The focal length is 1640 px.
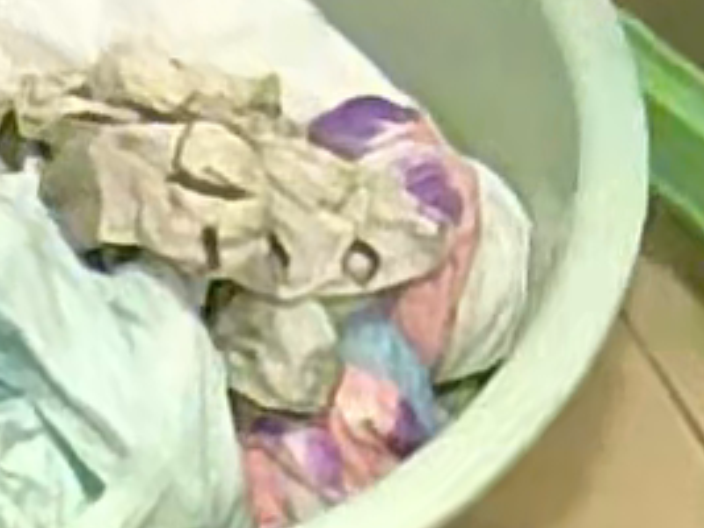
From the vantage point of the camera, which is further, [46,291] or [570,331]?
[46,291]

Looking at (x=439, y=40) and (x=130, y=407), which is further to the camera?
(x=439, y=40)

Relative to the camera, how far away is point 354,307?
22.00 inches

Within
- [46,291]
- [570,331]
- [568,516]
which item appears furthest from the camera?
[568,516]

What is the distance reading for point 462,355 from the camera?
1.926 feet

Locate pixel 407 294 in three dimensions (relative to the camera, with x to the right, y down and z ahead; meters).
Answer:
(0.019, 0.010, 0.569)

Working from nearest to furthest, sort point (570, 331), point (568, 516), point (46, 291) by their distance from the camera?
point (570, 331), point (46, 291), point (568, 516)

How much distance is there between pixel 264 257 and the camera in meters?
0.538

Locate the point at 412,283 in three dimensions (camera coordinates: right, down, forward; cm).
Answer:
(2.1, 0.7, 56.1)

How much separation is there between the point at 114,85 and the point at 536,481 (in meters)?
0.217

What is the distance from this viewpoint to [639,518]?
61.8 centimetres

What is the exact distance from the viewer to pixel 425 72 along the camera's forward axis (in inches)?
26.14

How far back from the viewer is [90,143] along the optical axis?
55.2cm

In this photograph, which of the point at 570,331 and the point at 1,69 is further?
the point at 1,69

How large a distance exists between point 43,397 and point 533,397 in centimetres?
16.9

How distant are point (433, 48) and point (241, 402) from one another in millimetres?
173

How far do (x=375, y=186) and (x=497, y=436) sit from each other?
0.106 metres

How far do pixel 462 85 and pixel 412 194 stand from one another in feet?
0.375

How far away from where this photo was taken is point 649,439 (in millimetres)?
624

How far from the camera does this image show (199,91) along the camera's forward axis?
1.814ft

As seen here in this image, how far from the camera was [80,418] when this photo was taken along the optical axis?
0.554 m

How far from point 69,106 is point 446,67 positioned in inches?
6.55

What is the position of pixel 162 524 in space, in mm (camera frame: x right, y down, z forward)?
(-62, 85, 549)
